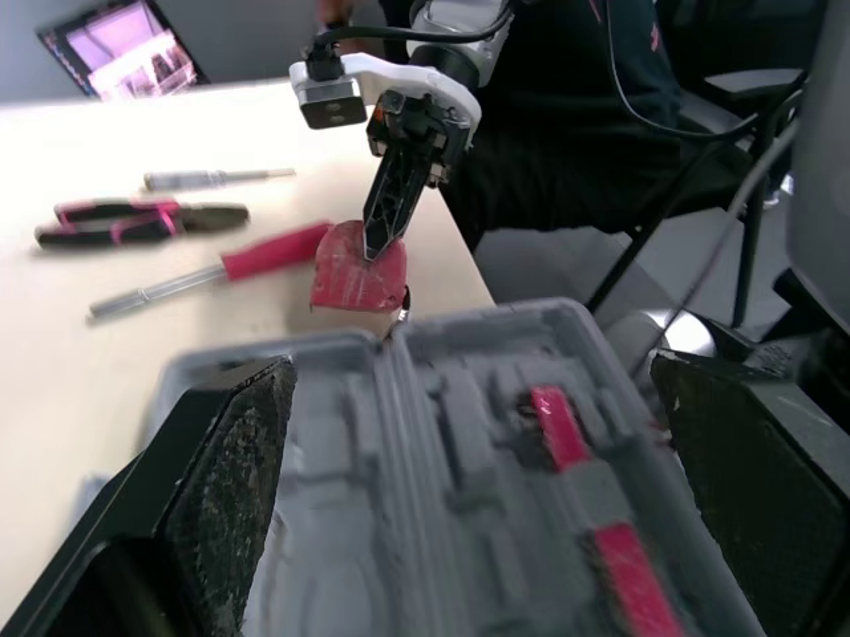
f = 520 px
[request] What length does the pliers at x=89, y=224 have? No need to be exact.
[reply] about 7 inches
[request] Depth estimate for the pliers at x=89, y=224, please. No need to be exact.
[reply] about 16 inches
